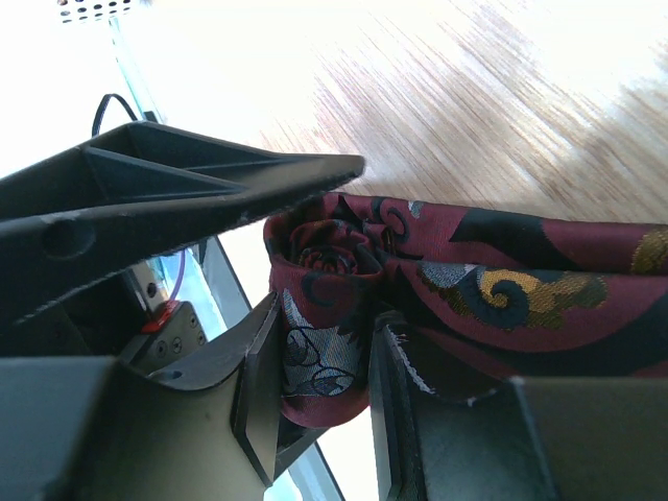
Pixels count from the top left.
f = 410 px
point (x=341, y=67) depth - 14.3 cm
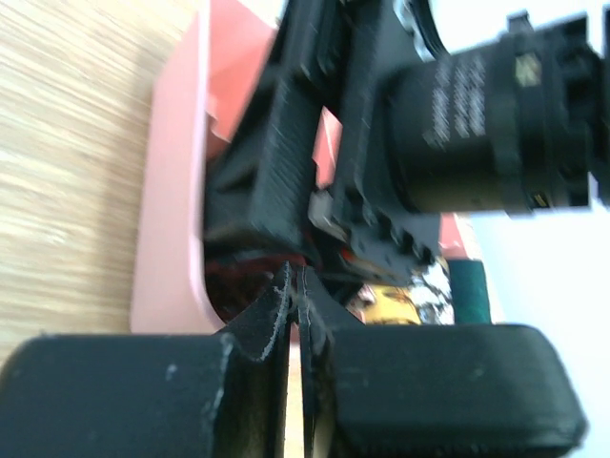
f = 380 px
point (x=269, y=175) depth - 11.6 cm
